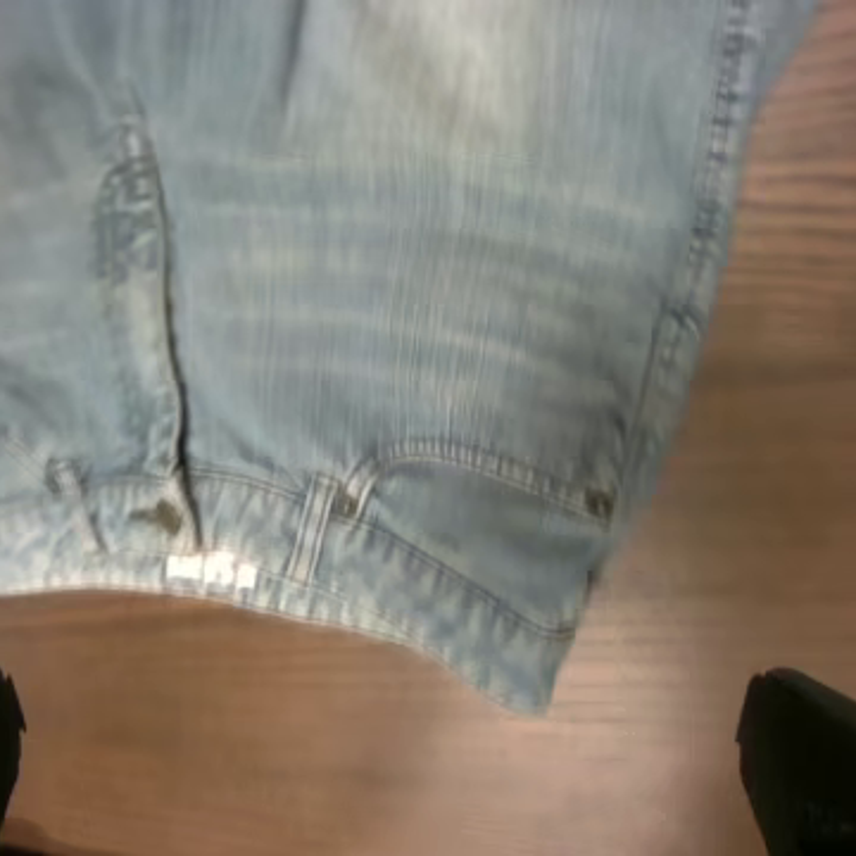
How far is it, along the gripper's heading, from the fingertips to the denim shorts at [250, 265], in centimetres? 27
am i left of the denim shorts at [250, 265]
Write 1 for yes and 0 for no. 0
